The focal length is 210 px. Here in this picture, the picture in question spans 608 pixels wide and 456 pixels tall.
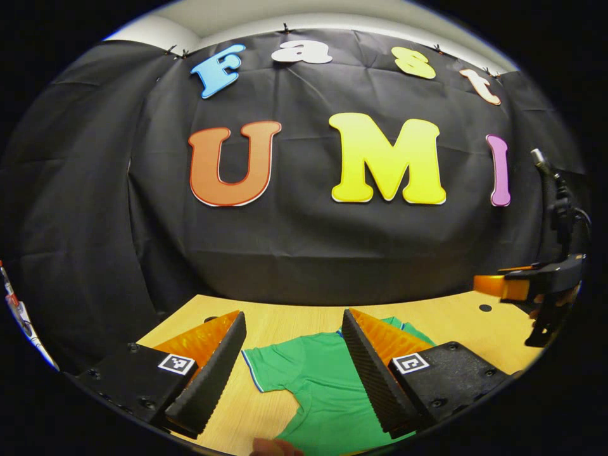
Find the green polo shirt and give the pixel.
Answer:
[324, 392]

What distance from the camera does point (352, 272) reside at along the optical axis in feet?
1.672

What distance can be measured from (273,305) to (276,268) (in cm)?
12.7

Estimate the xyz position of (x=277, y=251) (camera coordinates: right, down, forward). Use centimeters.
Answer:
(-6.8, 7.0, 52.0)

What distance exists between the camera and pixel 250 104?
0.517 meters

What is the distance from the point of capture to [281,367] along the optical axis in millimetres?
279

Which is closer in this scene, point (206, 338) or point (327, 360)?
point (206, 338)

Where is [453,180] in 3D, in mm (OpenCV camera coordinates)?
(439, -159, 462)

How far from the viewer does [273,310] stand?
1.652 ft

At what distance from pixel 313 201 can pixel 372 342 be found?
17.15 inches

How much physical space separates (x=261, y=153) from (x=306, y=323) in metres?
0.512

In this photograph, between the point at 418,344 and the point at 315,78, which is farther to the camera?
the point at 315,78

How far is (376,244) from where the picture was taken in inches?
19.32

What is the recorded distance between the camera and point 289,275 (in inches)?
20.79

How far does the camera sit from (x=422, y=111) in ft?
1.509

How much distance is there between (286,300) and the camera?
1.788 feet

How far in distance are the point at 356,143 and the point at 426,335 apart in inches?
22.16

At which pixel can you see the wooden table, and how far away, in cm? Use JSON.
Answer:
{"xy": [451, 316], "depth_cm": 38.2}

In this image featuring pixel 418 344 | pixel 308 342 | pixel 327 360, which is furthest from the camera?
pixel 308 342
